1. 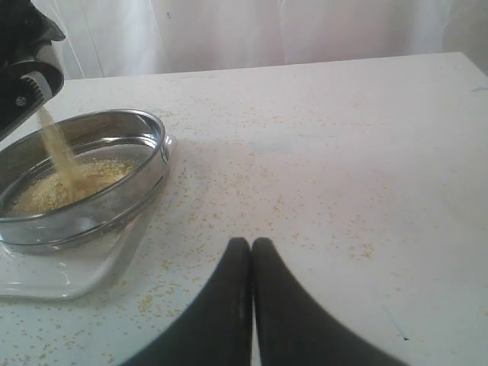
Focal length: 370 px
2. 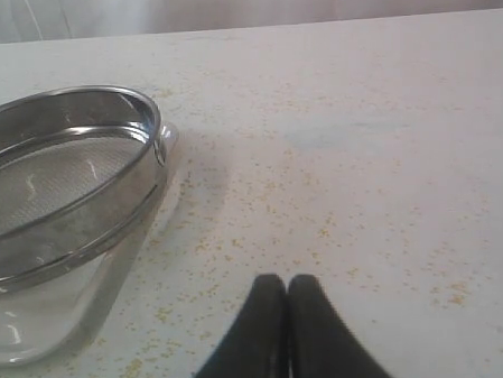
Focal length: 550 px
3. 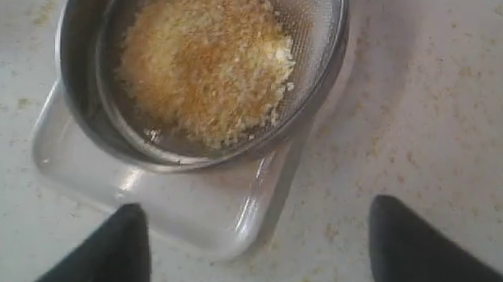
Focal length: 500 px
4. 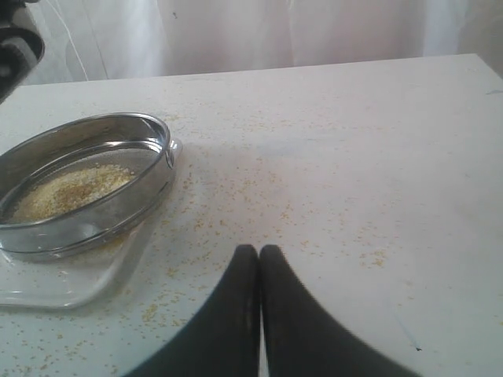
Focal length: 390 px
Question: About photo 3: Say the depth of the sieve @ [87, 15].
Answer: 40 cm

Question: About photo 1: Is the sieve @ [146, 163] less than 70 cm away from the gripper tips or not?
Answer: Yes

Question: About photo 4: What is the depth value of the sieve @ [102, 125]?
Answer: 50 cm

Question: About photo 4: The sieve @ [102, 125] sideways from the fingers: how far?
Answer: Left by 19 cm

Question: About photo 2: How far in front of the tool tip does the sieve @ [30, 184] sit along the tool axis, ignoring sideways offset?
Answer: 34 cm

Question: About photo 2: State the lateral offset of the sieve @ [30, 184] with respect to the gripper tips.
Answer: Left by 20 cm

